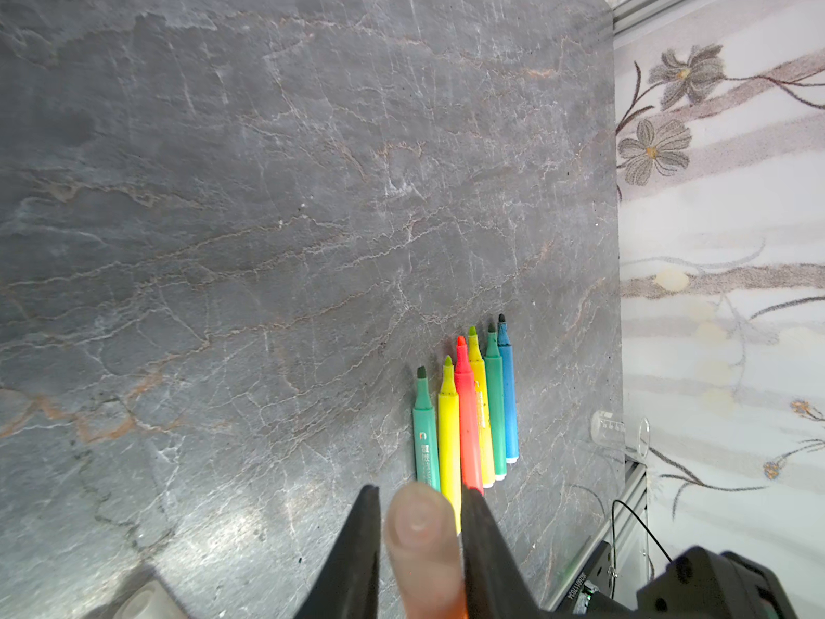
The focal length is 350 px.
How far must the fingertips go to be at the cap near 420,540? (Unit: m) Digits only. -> 0.018
